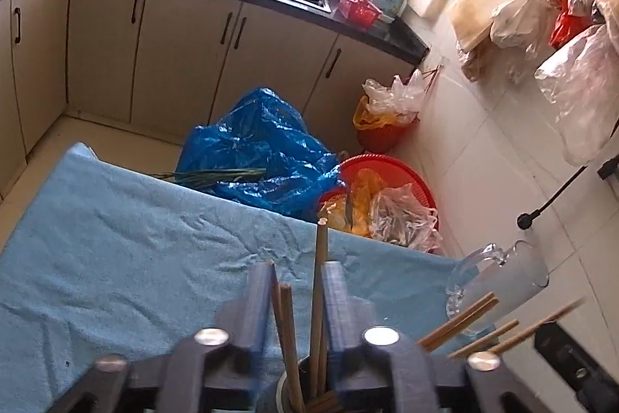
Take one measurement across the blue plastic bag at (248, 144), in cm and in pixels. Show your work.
Actual span ~ 32.1 cm
Opposite edges: (195, 126), (340, 176)
Apparent span = sqrt((340 - 195)**2 + (176 - 126)**2) = 153 px
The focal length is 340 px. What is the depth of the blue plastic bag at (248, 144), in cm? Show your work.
Distance from the camera = focal length * actual span / apparent span = 340 * 32.1 / 153 = 71.3 cm
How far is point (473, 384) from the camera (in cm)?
6.1
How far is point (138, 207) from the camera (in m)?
0.381
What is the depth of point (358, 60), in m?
1.202
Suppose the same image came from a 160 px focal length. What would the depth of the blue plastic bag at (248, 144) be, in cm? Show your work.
Distance from the camera = focal length * actual span / apparent span = 160 * 32.1 / 153 = 33.6 cm
